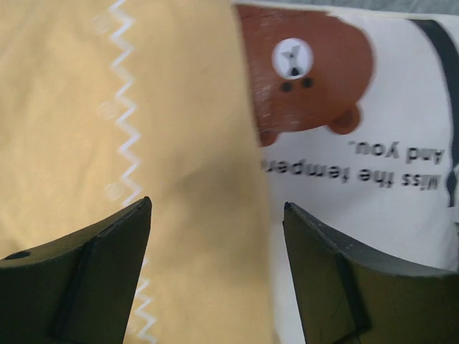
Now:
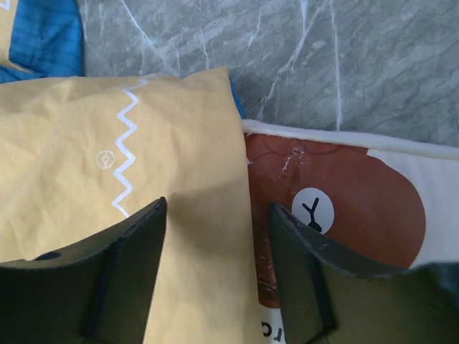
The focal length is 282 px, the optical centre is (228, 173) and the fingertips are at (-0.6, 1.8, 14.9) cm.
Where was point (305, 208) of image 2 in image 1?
[284, 56]
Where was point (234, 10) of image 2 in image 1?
out of view
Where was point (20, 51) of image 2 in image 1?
out of view
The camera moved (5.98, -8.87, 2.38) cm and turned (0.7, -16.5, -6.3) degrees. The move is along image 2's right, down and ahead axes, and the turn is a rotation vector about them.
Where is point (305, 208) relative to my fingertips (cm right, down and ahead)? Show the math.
In image 1: (284, 56)
Lens distortion: small
Without the rotation = (284, 56) rotated by (-0.7, 16.5, 6.3) degrees = (390, 59)
Disparity in y = 59 - 208 = -149 px
Pixels from centre = 59 - 173 = -114 px
Depth = (focal length × move down - pixels from centre × move ahead) / disparity = (282 × (-8.87) - (-114) × 2.38) / (-149) = (-2501.34 - (-271.32)) / (-149) = -2230.02 / (-149) = 15.0 cm
Right of the camera = (x - centre x) × depth / focal length = (305 - 228) × 15.0 / 282 = 4.1 cm
Down from the camera = (y - centre y) × depth / focal length = (208 - 173) × 15.0 / 282 = 1.9 cm
From the fingertips = (right, down, depth) - fingertips = (4.1, 1.9, 15.0) - (-0.6, 1.8, 14.9) = (4.7, 0.1, 0.1) cm
Between the fingers? maybe
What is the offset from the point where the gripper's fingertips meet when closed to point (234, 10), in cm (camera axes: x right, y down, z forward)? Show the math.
In image 1: out of view, so can't triangulate
Depth by eye ≈ 21.3 cm
Right of the camera ≈ 0.5 cm
Down from the camera ≈ -12.5 cm
From the fingertips = (right, down, depth) - fingertips = (0.5, -12.5, 21.3) - (-0.6, 1.8, 14.9) = (1.1, -14.3, 6.4) cm
Between the fingers? no
